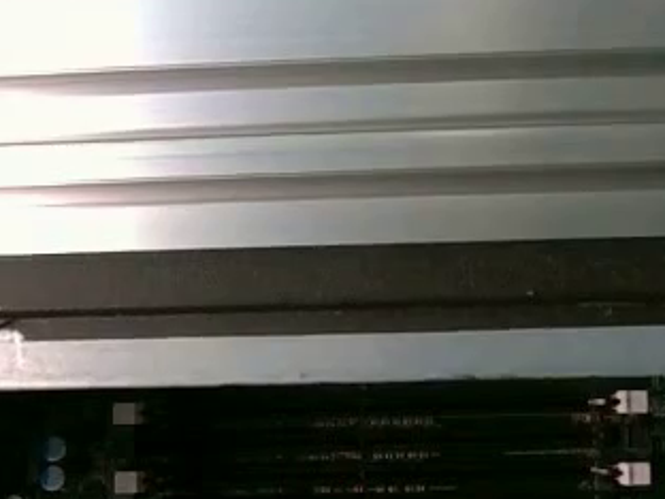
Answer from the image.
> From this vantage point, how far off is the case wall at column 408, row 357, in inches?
4.4
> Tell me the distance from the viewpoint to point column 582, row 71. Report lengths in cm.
29.4
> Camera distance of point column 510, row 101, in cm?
29.5
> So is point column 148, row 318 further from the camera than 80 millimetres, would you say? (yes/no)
Yes
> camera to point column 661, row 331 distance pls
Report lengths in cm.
10.8
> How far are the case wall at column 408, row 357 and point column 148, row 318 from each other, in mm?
36
